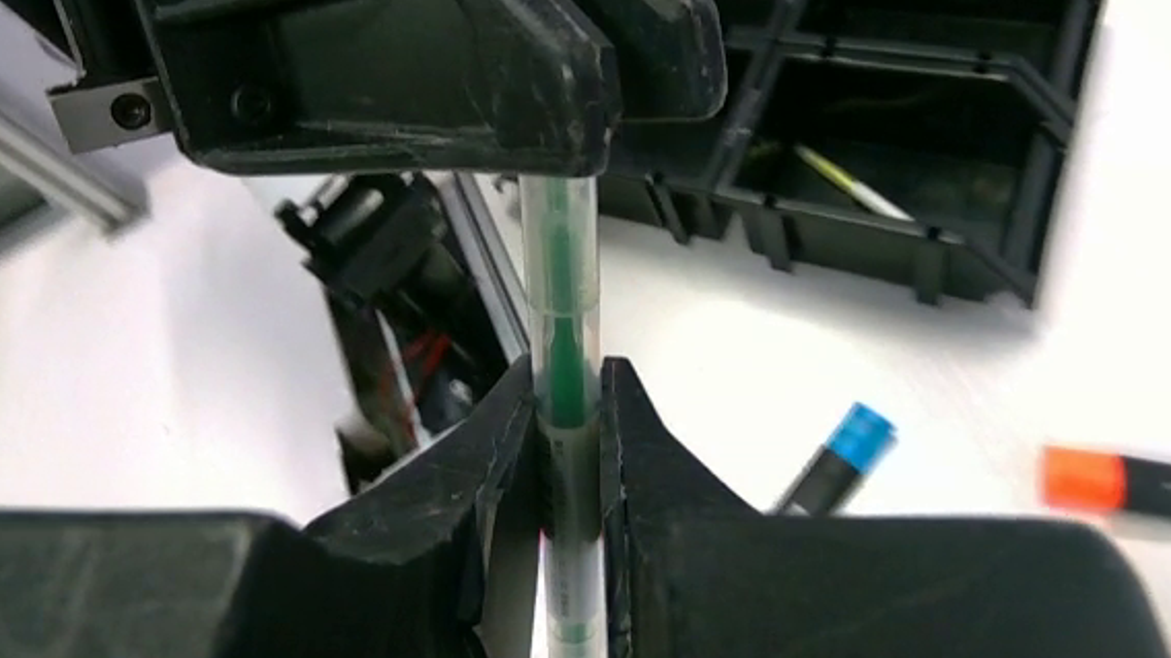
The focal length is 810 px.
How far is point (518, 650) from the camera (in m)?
0.105
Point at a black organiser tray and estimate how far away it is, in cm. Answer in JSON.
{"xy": [914, 50], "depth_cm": 47.4}
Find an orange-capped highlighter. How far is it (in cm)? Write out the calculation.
Location: (1079, 481)
Edge pixels: (1141, 513), (1147, 459)
Size in pixels = √((1147 - 1141)² + (513 - 459)²) = 54 px
Real size ≈ 2.6 cm
Distance from the camera = focal length · real size / size in pixels = 810 · 2.6 / 54 = 39.0 cm
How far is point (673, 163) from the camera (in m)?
0.582
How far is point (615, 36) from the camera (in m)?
0.089
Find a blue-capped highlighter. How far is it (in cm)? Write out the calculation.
Location: (864, 436)
Edge pixels: (816, 453), (857, 485)
Size in pixels = √((857 - 816)² + (485 - 453)²) = 52 px
Real size ≈ 2.6 cm
Distance from the camera = focal length · real size / size in pixels = 810 · 2.6 / 52 = 40.5 cm
